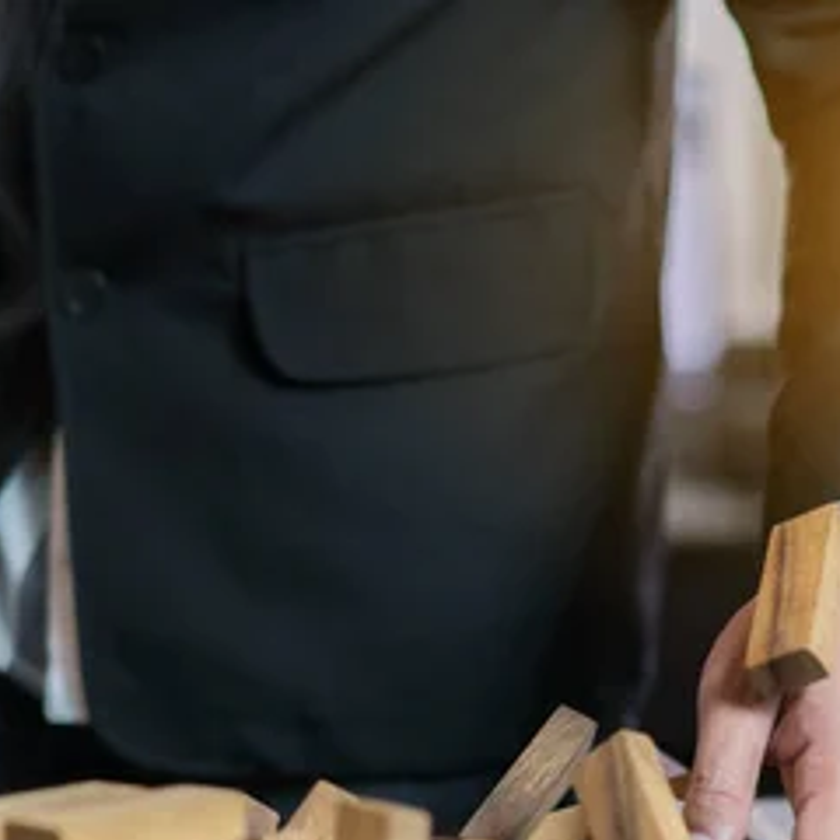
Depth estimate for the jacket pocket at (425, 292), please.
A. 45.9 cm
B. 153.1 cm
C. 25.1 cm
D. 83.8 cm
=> B. 153.1 cm
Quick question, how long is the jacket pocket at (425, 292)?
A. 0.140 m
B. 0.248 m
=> A. 0.140 m
